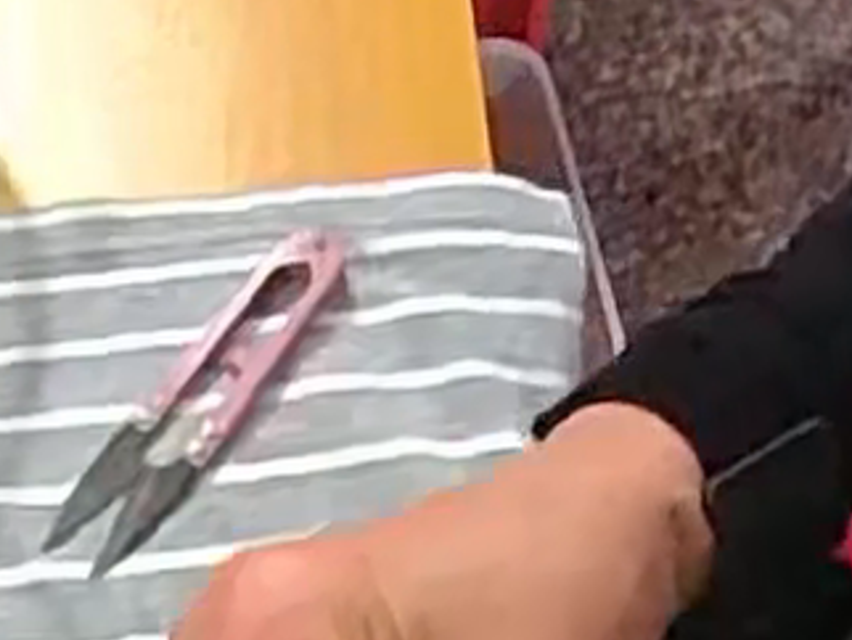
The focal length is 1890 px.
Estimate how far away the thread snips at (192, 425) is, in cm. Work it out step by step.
Edge pixels: (318, 233), (54, 552)
Real size ≈ 10.1 cm
Size in pixels = sqrt((318 - 54)^2 + (552 - 233)^2) = 414 px
Distance = focal length * real size / size in pixels = 1890 * 10.1 / 414 = 46.1 cm
